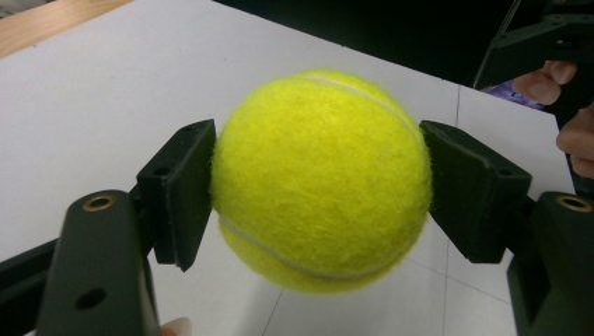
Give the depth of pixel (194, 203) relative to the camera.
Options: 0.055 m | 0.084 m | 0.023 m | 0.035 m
0.084 m
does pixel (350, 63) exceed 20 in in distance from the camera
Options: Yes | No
No
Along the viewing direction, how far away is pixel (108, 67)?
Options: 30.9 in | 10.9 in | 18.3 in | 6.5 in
10.9 in
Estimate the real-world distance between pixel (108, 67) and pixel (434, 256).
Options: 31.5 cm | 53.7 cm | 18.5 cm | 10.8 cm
31.5 cm
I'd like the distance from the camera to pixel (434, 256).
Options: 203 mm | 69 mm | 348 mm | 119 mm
203 mm
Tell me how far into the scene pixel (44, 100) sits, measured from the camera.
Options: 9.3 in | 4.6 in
9.3 in
